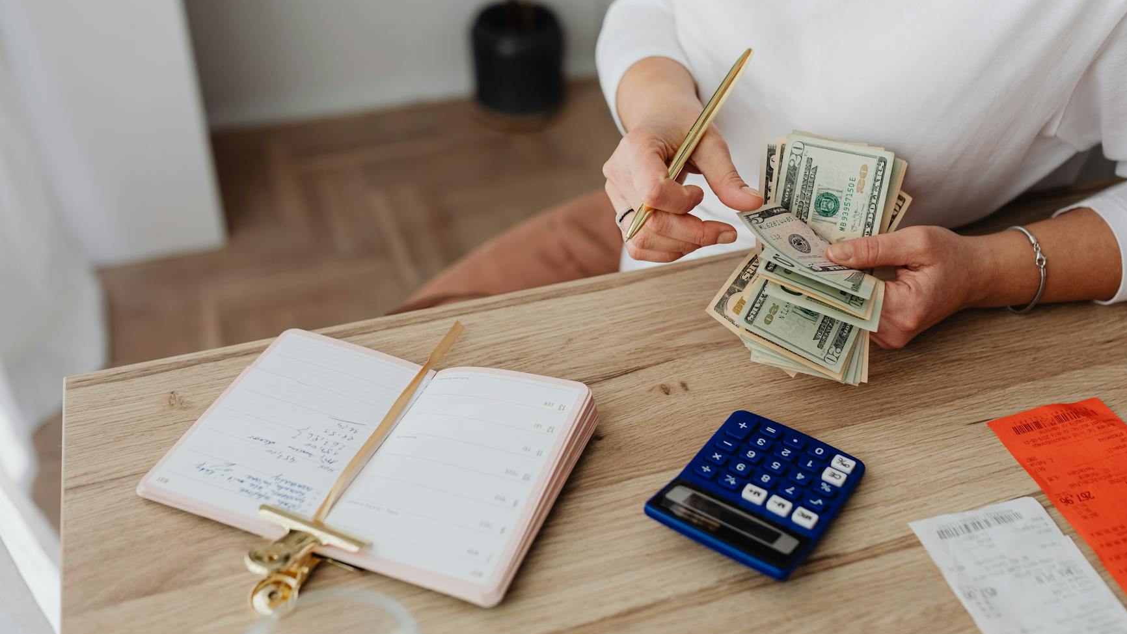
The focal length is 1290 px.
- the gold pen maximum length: 0.134m
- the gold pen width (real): 0.009m
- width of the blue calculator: 0.083m
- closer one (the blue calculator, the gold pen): The blue calculator
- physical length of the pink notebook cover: 0.205m
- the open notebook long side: 0.199m
